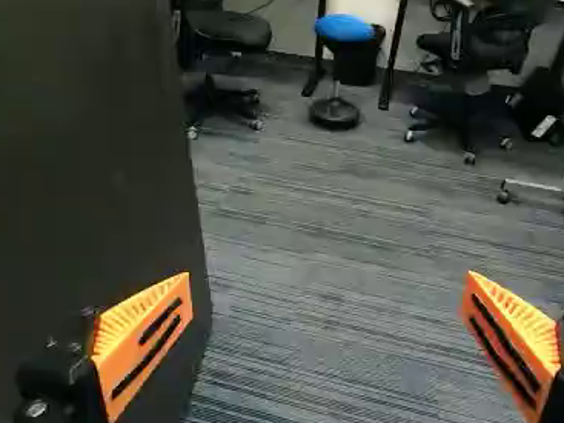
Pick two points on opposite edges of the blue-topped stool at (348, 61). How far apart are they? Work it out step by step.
Actual size ≈ 60.2 cm
Edges: (344, 127), (351, 15)
Size in pixels = √((351 − 344)² + (127 − 15)²) = 112 px
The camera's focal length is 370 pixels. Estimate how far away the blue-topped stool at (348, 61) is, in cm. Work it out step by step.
Distance from the camera = focal length × actual size / size in pixels = 370 × 60.2 / 112 = 198.9 cm
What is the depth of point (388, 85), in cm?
261.1
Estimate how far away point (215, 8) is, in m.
2.086
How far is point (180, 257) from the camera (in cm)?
76.4
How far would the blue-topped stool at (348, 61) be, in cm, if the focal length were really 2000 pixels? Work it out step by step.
Distance from the camera = focal length × actual size / size in pixels = 2000 × 60.2 / 112 = 1075.0 cm
